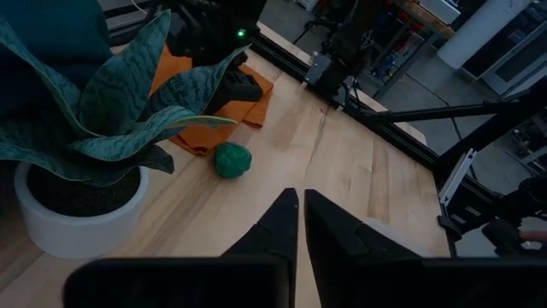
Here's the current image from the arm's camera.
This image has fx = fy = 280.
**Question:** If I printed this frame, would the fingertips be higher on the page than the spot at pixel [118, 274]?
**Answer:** Yes.

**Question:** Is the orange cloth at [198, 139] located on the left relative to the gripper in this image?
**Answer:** yes

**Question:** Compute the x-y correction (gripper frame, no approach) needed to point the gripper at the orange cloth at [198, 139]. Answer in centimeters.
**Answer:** The gripper should go 12.4 centimeters left and 5.9 centimeters down.

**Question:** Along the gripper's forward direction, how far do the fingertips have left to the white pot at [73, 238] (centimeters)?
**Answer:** Looks like 9.0 centimeters.

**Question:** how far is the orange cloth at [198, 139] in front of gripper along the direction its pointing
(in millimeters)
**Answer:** Around 293 millimeters forward.

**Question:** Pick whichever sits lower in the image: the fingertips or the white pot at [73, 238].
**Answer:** The white pot at [73, 238] is lower in the image.

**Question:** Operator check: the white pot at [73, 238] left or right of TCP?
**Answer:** The answer is left.

